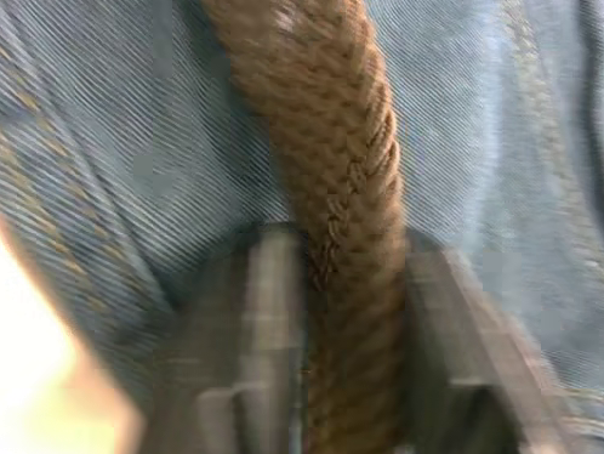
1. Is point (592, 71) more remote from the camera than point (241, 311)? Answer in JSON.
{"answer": true}
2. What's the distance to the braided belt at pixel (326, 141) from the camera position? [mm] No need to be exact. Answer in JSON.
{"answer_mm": 77}
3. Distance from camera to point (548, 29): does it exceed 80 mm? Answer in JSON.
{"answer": true}
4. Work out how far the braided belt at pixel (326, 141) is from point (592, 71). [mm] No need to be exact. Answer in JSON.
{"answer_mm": 131}
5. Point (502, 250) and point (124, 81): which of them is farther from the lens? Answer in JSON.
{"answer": "point (502, 250)"}
